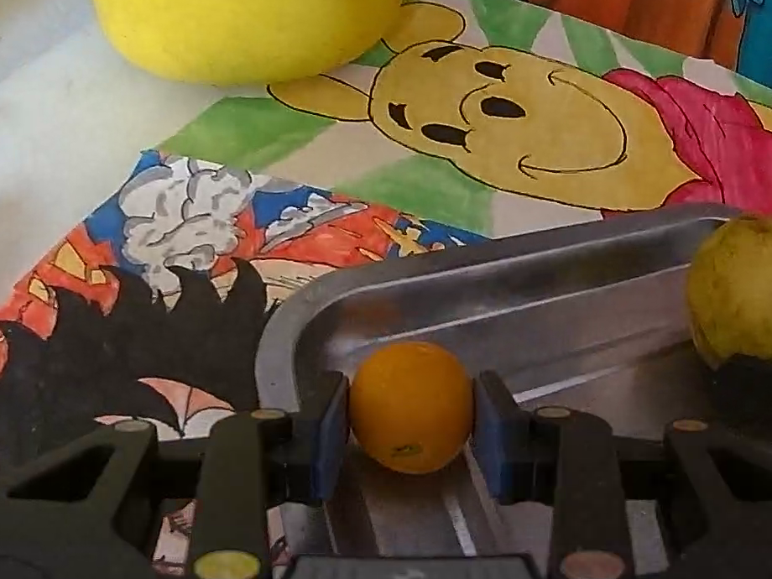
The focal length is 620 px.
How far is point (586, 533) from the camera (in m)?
0.066
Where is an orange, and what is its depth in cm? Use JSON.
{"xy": [411, 401], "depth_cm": 13.9}
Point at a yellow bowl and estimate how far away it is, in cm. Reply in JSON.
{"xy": [285, 0], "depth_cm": 25.4}
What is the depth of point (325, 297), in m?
0.196
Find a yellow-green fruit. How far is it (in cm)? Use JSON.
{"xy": [765, 291], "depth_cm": 15.6}
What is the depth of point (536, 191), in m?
0.266
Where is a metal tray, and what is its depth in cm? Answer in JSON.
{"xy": [579, 318], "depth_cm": 20.7}
